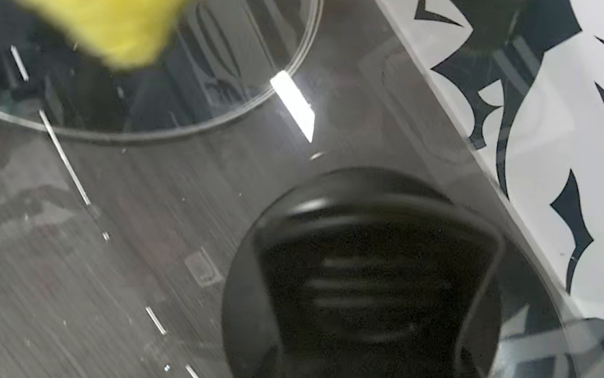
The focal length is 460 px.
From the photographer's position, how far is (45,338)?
1.087 feet

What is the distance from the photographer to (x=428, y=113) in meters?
0.520

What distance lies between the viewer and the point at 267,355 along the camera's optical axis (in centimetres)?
9.5

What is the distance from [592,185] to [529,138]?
86 mm

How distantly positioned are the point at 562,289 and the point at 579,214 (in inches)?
4.20

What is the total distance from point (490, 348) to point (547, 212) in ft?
1.707

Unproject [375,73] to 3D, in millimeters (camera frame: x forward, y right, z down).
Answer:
(497, 83, -121)

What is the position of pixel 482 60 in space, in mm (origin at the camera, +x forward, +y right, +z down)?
(503, 215, -141)

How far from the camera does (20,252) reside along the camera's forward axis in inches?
13.15

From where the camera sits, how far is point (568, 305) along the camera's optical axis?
1.852ft

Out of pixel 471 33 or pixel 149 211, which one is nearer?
pixel 149 211

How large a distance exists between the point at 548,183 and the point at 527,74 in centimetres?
13.3

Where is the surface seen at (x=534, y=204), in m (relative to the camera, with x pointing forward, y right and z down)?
(0.548, 0.295, 0.019)

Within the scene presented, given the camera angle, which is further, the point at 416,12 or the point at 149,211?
the point at 416,12

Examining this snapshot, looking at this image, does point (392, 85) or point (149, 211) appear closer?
point (149, 211)

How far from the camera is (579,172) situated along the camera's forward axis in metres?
0.486

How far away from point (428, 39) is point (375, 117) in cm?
14.2

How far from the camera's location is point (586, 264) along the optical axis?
54.0 cm

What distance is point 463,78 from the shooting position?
21.00 inches

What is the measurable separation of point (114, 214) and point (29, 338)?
0.080 m

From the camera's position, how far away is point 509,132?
524 millimetres
